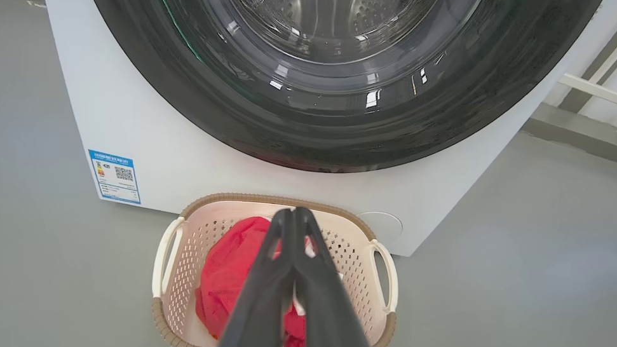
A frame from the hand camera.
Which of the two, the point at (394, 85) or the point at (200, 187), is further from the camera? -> The point at (200, 187).
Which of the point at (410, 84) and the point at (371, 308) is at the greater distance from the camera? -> The point at (371, 308).
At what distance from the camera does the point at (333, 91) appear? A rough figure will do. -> About 14 inches.
